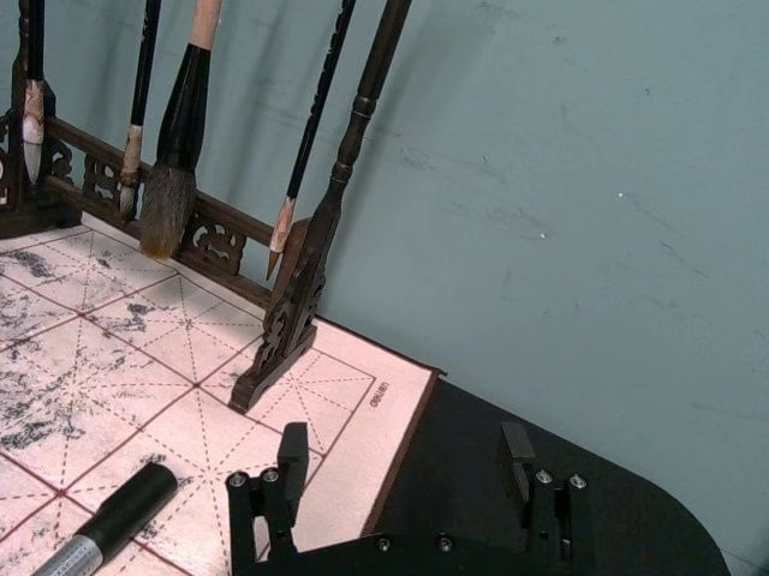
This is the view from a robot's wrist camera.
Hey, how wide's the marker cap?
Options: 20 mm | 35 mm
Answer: 20 mm
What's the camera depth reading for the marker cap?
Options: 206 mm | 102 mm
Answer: 206 mm
